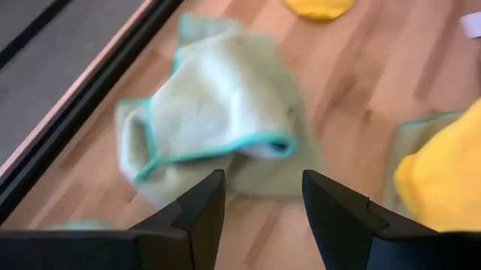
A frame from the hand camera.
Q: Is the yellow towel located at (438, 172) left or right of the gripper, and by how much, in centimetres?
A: right by 15.9
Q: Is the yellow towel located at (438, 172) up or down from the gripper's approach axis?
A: down
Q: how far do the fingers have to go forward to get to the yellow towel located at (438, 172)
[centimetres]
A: 9.0
